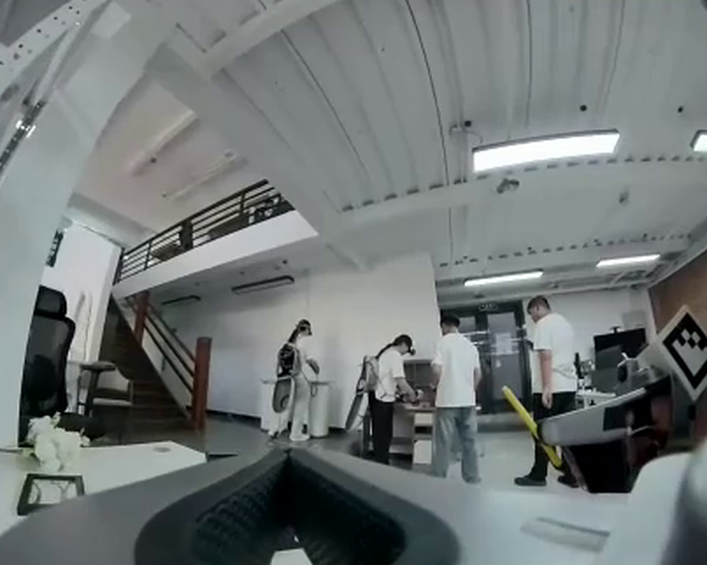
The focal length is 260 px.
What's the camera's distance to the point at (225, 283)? 4.53 m.
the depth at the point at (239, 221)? 3.86 m.
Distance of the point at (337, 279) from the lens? 4.21 m.
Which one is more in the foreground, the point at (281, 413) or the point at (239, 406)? The point at (281, 413).
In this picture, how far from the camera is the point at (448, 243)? 3.89 m.
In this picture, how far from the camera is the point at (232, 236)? 3.44 m.
